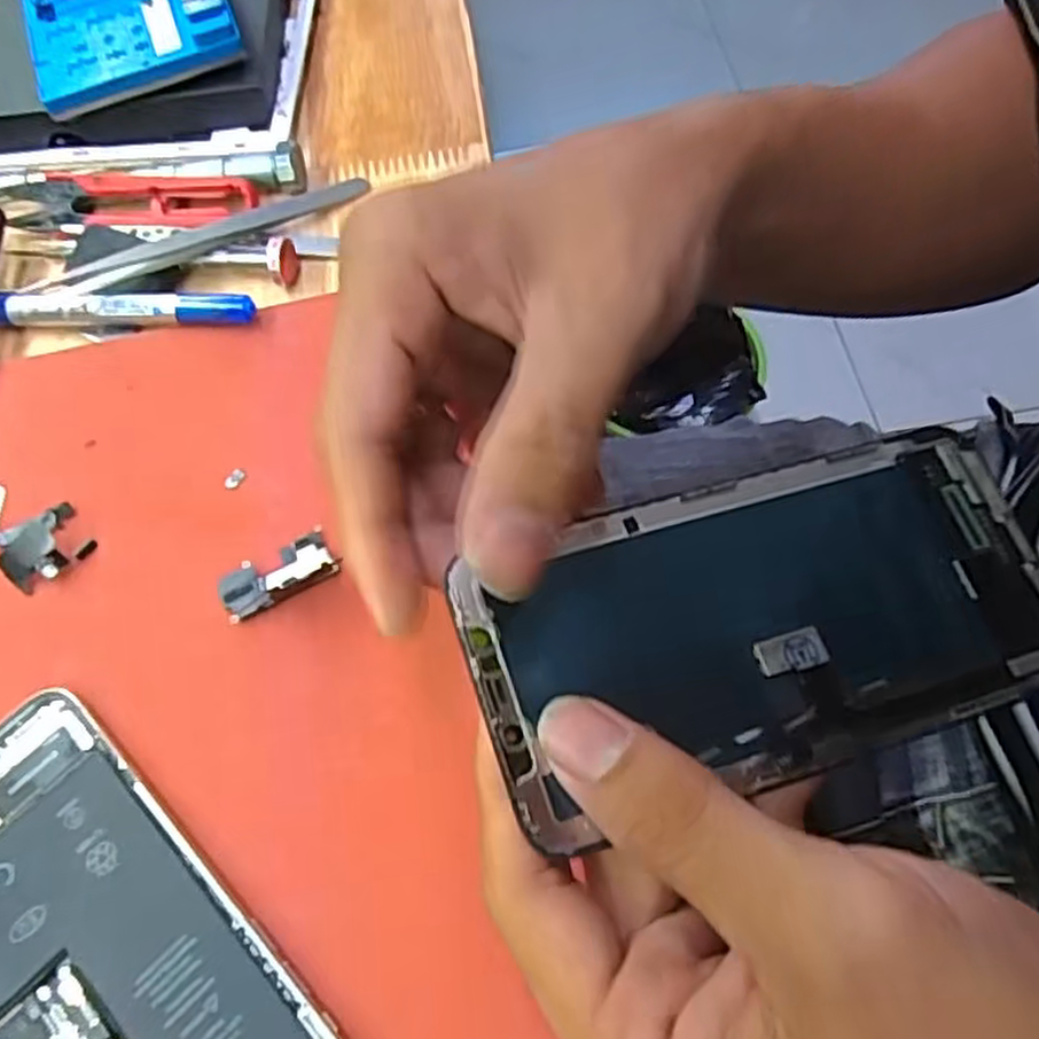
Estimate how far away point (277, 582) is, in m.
0.258
